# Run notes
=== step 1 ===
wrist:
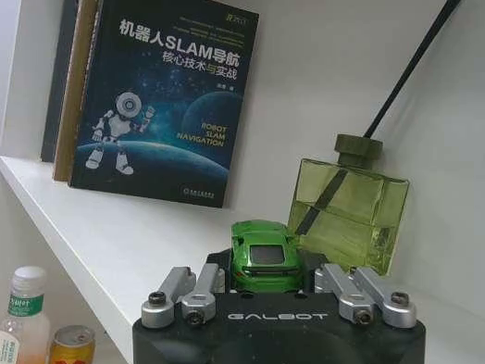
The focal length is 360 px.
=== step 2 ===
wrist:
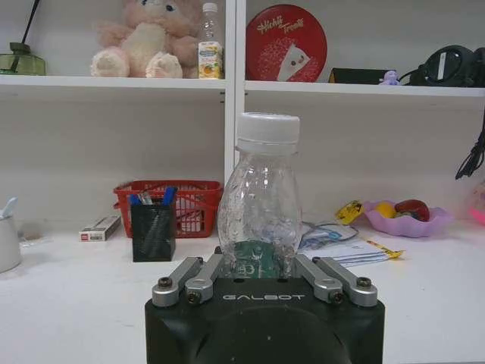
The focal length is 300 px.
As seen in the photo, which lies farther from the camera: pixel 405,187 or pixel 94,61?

pixel 405,187

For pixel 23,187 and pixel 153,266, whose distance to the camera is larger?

pixel 23,187

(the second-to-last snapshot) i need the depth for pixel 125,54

around 0.409 m

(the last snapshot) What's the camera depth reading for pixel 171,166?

around 0.788 m

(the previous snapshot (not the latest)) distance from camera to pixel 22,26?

around 0.463 m

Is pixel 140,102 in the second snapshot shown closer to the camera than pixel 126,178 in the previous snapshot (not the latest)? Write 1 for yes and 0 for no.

0

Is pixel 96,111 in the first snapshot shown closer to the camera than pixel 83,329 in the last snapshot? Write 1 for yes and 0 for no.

0

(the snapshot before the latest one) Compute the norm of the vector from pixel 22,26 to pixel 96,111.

around 0.177 m

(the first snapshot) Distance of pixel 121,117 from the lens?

around 0.418 m

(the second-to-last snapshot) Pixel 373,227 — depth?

around 0.262 m

